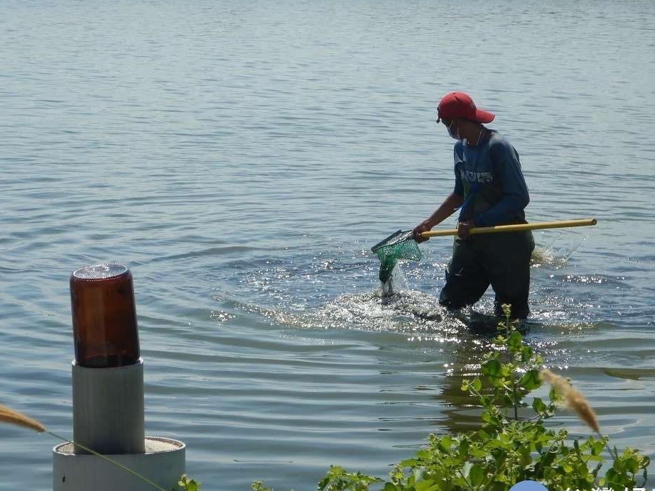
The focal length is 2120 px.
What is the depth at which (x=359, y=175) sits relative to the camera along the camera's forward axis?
979 inches

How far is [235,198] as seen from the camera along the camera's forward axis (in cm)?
2262

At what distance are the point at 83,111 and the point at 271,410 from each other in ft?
71.3

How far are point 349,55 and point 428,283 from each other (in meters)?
30.1

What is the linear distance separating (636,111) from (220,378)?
867 inches

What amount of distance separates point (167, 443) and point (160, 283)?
10.4m

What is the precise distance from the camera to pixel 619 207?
22.2 m

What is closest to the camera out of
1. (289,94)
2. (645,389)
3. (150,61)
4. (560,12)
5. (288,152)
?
(645,389)

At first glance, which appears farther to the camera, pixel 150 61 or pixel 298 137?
pixel 150 61

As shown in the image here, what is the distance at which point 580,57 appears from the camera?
4602 centimetres

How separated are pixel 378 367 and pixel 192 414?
202cm

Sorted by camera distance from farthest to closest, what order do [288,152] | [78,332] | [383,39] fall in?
[383,39] > [288,152] > [78,332]

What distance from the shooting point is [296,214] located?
21.3 m

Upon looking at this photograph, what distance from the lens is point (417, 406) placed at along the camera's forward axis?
39.0 feet

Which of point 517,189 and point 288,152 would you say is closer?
point 517,189

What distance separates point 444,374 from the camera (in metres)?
13.0

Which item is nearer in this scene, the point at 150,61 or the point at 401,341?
the point at 401,341

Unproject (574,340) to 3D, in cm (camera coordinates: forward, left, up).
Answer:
(1434, -166, -64)

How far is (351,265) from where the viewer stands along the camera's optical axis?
18.1 metres

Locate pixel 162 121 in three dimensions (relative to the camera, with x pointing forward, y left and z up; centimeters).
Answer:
(3165, 247, 185)

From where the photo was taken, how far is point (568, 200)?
22615 millimetres

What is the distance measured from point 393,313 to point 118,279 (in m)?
9.61

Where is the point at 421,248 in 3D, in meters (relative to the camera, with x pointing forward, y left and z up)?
(19.80, -0.88, -0.03)
